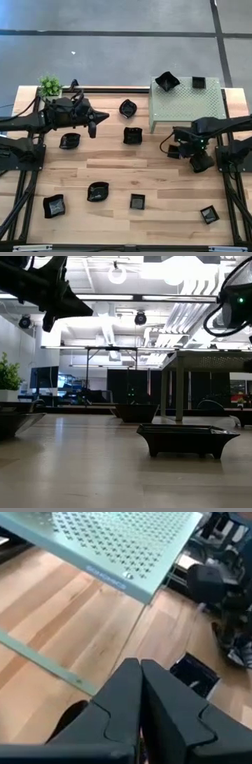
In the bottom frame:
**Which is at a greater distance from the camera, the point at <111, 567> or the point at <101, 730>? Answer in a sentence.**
In this photo, of the point at <111, 567> and the point at <101, 730>, the more distant one is the point at <111, 567>.

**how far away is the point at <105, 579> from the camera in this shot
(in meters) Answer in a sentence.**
Seen from the camera, the point at <105, 579> lies at a depth of 0.307 m.

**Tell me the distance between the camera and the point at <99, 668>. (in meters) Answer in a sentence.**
The camera is separated from the point at <99, 668> by 0.428 m.

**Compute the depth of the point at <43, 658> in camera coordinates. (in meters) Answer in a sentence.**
The depth of the point at <43, 658> is 0.402 m.

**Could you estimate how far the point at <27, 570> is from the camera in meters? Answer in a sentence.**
The depth of the point at <27, 570> is 0.518 m.

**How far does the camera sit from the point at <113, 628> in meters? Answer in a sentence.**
Measured from the camera, the point at <113, 628> is 0.494 m away.

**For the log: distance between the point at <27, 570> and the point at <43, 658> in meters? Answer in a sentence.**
The actual distance between the point at <27, 570> and the point at <43, 658> is close to 0.182 m.

